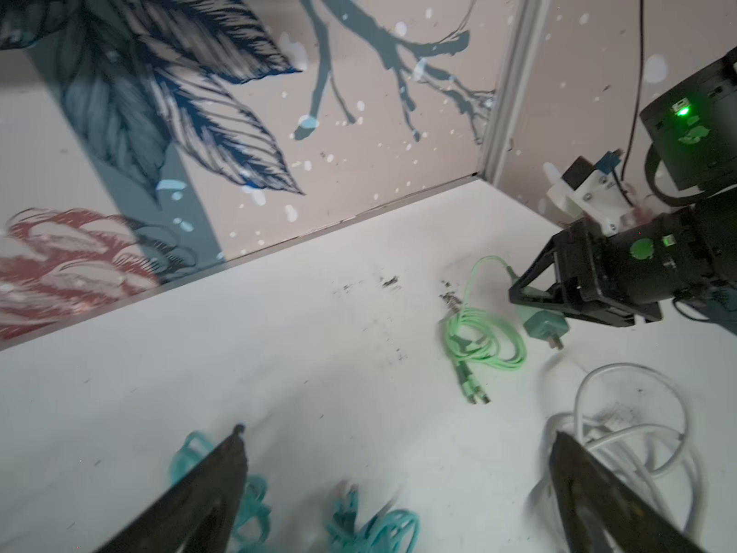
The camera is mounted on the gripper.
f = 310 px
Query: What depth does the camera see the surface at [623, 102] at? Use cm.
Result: about 43.9cm
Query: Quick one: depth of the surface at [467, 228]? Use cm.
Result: about 52.6cm
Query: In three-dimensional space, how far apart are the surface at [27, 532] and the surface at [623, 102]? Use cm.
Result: about 79.7cm
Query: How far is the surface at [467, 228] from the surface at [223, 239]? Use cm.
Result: about 39.0cm
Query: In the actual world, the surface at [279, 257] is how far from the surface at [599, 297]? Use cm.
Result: about 39.7cm
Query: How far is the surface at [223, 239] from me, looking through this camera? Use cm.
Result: about 48.1cm
